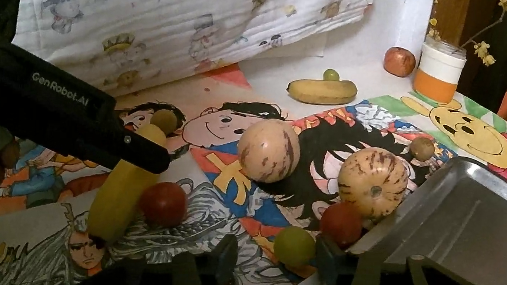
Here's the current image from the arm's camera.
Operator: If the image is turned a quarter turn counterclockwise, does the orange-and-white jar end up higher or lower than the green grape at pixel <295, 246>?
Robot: Higher
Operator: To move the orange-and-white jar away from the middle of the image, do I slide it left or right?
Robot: Right
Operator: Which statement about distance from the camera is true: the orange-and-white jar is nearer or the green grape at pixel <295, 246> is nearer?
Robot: The green grape is nearer
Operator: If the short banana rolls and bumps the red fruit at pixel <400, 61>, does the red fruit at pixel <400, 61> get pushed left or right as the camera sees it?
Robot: Right
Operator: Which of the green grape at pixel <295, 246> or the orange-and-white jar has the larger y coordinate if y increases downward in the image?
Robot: The green grape
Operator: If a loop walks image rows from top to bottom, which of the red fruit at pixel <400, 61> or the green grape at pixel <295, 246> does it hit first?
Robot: The red fruit
